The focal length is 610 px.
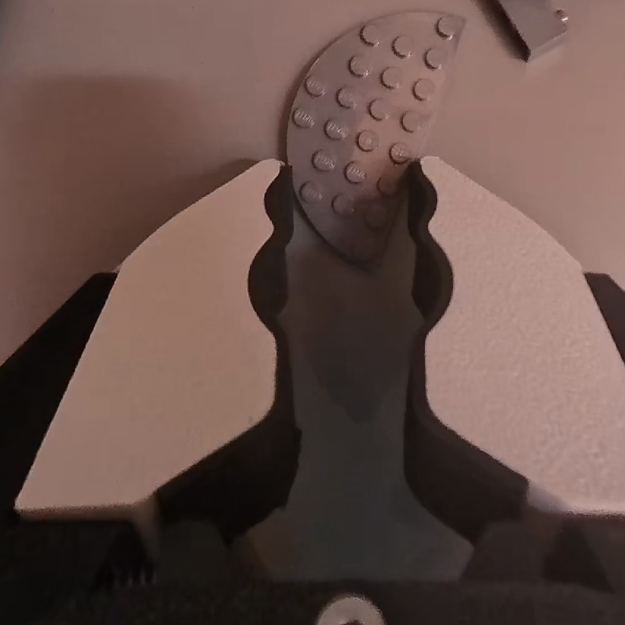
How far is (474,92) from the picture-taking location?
138 millimetres

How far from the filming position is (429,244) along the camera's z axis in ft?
0.33

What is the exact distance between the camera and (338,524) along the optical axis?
155 millimetres

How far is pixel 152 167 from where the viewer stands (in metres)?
0.16

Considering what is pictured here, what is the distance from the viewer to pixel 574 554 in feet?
0.21
